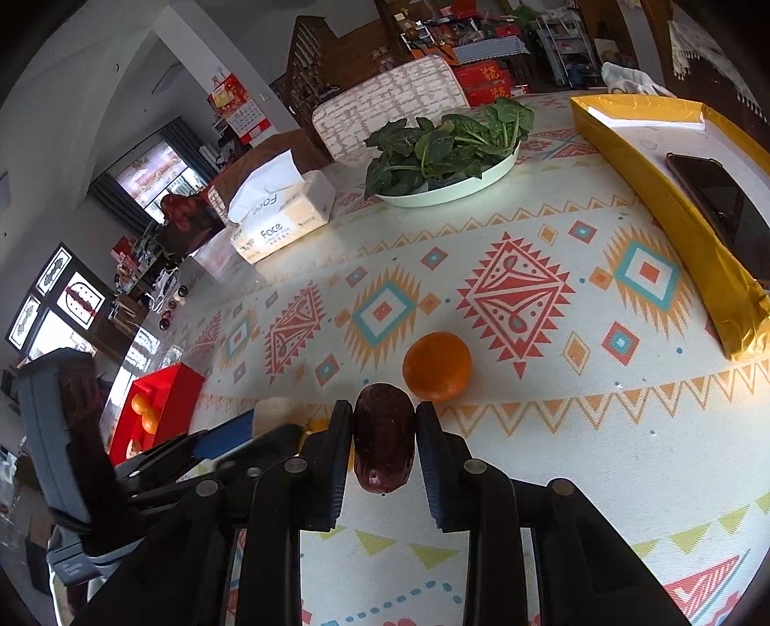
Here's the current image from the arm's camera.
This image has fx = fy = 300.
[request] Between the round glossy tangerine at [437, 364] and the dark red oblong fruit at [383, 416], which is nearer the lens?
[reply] the dark red oblong fruit
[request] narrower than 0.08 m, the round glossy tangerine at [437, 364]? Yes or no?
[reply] yes
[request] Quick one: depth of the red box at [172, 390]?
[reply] 25.2 cm
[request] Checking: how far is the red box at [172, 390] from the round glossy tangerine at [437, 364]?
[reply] 27.7 cm
